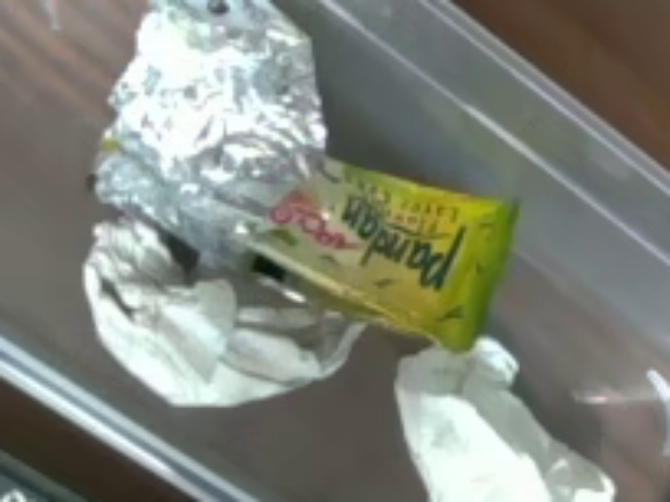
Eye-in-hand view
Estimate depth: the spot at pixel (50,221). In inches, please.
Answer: 13.4 in.
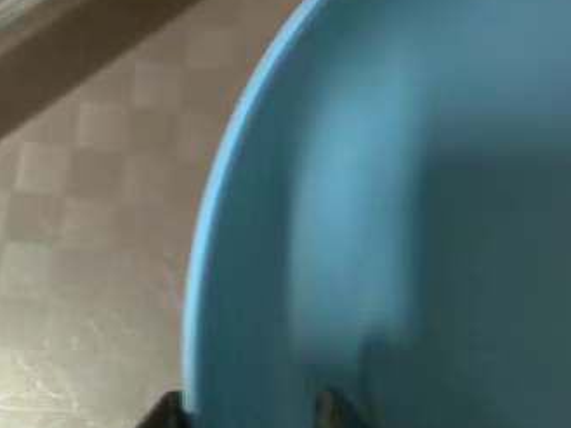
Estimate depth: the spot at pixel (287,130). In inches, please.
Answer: 3.9 in.
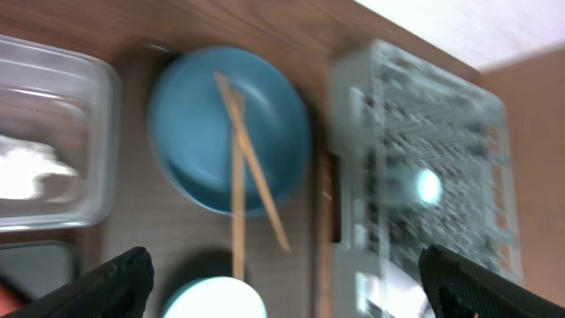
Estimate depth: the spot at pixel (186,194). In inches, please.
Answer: 11.8 in.
